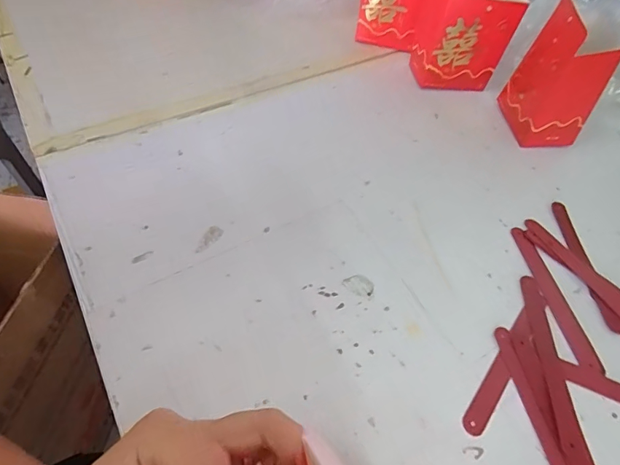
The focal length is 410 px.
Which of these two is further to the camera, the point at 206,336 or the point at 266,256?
the point at 266,256

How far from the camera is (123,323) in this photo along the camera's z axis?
30.9 cm

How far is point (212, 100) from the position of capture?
1.552 feet

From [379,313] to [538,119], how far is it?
10.89 inches

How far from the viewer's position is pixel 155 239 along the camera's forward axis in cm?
35.6

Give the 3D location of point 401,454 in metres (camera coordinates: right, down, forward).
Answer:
(0.057, 0.138, 0.267)

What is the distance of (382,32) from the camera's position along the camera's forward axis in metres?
0.54

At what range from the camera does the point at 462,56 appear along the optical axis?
1.546 feet

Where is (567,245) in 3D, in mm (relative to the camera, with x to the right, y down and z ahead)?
(234, 11, 374)

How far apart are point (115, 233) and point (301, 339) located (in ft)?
0.61

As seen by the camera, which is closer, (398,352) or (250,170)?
(398,352)

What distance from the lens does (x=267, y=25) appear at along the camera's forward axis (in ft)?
2.01

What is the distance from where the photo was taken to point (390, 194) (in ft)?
1.31

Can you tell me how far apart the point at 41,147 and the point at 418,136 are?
39.4 centimetres

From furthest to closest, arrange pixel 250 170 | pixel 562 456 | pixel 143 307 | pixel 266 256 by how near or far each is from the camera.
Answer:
pixel 250 170
pixel 266 256
pixel 143 307
pixel 562 456

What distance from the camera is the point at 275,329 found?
312 millimetres

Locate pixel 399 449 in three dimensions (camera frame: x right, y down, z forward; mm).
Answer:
(56, 136, 269)

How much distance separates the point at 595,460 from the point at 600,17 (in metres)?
0.41

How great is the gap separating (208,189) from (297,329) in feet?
0.54

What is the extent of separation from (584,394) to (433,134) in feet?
0.94

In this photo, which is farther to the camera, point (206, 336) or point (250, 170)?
point (250, 170)

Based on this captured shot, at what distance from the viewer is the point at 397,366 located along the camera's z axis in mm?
300

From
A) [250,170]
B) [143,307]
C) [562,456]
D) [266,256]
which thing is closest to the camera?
[562,456]
